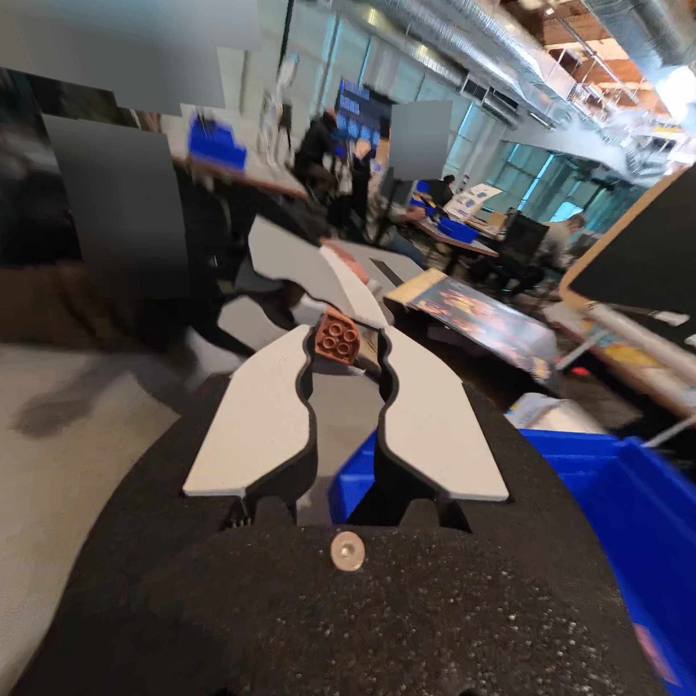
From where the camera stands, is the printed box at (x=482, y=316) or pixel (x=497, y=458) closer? Pixel (x=497, y=458)
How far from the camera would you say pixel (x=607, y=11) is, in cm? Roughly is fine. 244 centimetres
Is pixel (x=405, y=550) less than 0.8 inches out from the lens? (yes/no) No
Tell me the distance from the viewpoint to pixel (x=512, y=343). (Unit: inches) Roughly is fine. 17 inches
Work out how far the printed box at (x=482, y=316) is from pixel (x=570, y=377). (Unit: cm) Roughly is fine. 303 centimetres
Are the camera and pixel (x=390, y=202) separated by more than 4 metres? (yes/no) No
